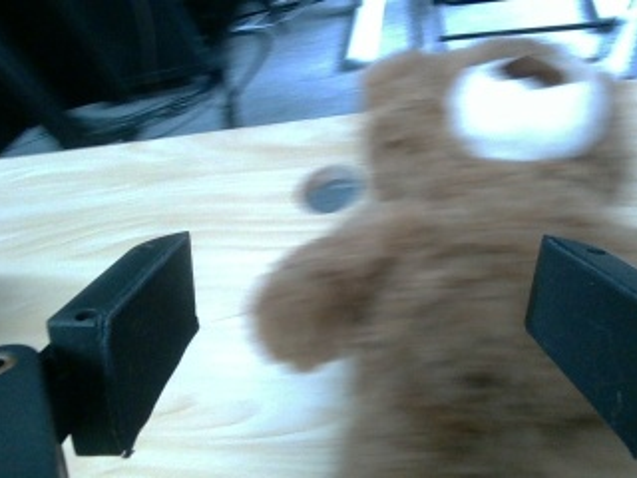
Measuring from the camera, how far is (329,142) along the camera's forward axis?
366 mm

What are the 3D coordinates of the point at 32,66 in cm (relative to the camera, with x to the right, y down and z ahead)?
(-89.4, -53.9, 133.9)

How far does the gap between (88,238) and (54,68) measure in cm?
130.7

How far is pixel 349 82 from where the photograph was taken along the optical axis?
4.649 ft

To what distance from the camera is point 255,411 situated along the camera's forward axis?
0.250 metres

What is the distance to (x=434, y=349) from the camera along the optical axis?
6.03 inches

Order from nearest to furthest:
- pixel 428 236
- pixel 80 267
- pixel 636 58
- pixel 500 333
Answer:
pixel 500 333, pixel 428 236, pixel 80 267, pixel 636 58

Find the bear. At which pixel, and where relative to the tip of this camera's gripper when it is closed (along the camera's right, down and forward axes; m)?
(462, 299), offset (0.043, 0.013, 0.042)

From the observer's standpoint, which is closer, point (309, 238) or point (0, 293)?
point (309, 238)

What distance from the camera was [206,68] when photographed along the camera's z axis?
1569 mm

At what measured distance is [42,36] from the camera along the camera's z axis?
51.36 inches

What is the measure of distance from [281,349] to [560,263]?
0.367ft

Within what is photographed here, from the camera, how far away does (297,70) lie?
5.053 ft

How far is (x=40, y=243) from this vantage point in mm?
391

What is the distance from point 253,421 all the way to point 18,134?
1.638 meters

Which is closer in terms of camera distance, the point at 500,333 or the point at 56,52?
the point at 500,333

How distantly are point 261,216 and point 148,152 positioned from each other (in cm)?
17.0

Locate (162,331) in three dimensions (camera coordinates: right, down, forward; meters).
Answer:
(-0.030, 0.018, 0.084)
